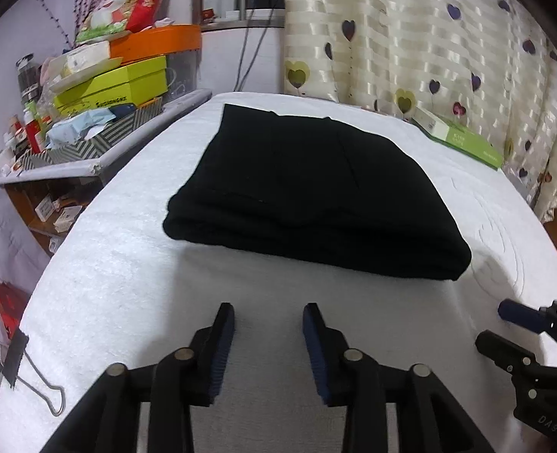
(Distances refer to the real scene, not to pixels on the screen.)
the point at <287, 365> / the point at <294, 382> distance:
0.4 in.
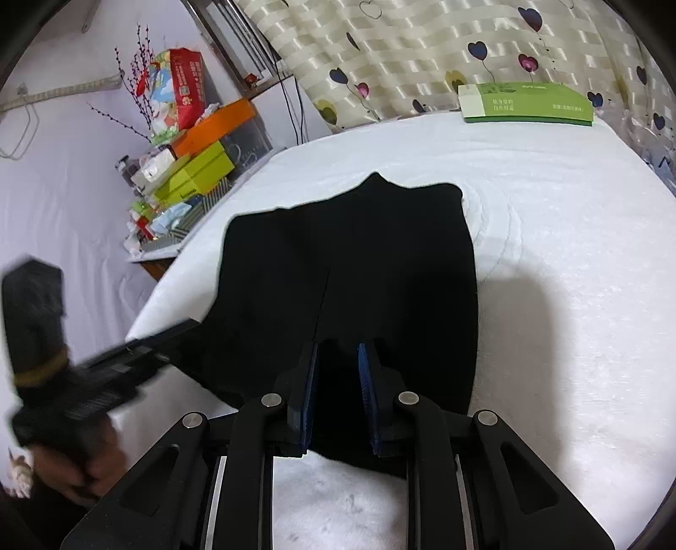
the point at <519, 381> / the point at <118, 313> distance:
51.0 in.
